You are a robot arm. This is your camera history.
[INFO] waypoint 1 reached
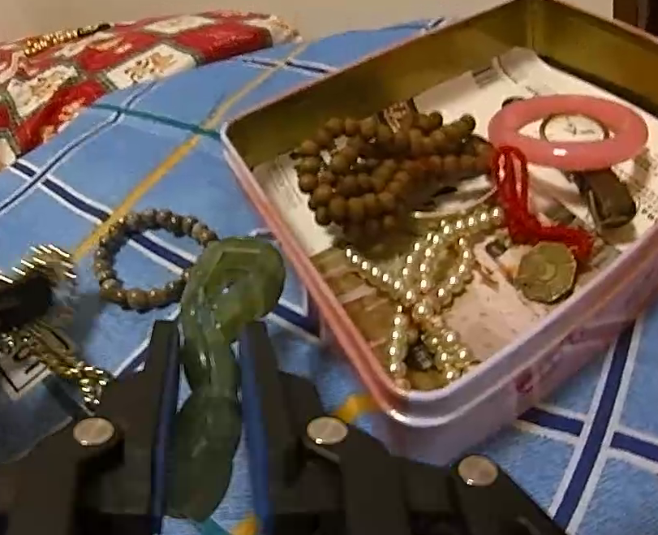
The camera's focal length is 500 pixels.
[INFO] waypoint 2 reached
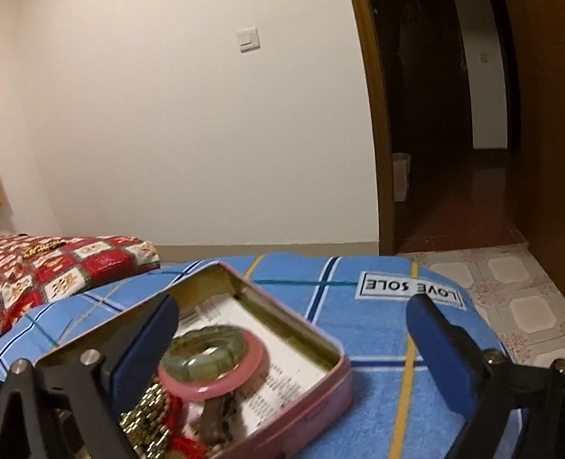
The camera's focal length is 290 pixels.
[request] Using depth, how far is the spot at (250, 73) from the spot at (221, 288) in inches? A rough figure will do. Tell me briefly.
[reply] About 43 inches apart.
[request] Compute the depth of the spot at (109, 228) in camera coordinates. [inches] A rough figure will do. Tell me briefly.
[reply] 68 inches.
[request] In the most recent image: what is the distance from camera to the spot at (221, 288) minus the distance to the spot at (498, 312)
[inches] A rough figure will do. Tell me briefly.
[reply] About -23 inches.
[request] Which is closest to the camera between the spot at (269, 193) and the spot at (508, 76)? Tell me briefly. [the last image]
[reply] The spot at (269, 193), by the look of it.
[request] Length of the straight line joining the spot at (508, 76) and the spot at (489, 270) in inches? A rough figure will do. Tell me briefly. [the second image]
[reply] Straight line: 90 inches.
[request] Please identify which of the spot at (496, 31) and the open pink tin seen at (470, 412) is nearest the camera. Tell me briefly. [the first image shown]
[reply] The open pink tin seen at (470, 412) is closest.
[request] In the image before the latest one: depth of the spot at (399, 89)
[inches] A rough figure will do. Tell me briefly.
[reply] Roughly 10 inches.
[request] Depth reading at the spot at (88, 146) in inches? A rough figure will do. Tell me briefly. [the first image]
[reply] The camera is 11 inches from the spot at (88, 146).
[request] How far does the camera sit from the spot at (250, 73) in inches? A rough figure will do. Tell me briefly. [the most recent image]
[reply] Around 43 inches.
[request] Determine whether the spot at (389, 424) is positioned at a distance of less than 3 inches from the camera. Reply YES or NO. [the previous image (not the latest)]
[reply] NO.
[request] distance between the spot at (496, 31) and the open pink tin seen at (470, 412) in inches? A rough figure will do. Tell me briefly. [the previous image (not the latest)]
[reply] Around 9 inches.
